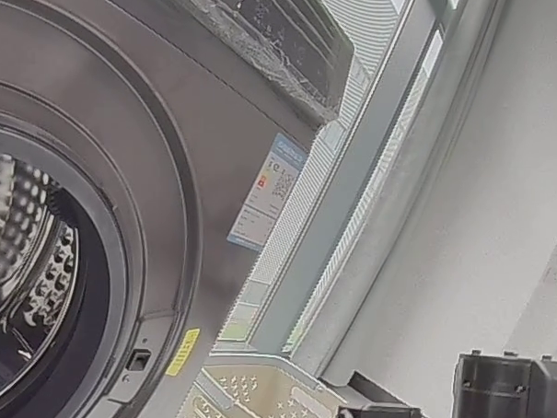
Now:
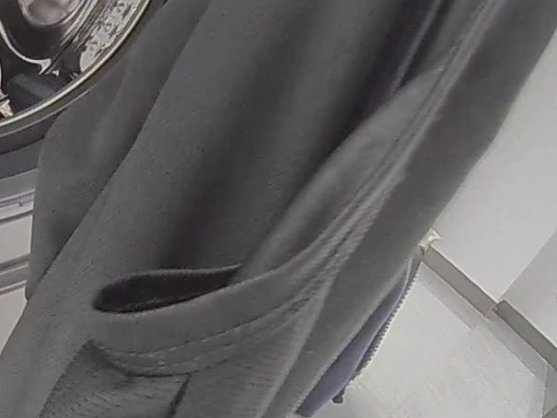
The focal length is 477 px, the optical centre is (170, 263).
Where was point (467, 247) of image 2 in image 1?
[416, 386]
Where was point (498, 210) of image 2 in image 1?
[441, 348]
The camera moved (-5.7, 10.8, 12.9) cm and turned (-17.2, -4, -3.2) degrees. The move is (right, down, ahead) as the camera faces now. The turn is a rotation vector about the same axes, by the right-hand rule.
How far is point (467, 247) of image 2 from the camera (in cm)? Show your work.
In image 1: (416, 386)
Lens distortion: too large to triangulate
Depth by eye: about 208.7 cm
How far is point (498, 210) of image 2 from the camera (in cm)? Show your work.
In image 1: (441, 348)
Lens distortion: too large to triangulate
Depth by eye: about 197.2 cm
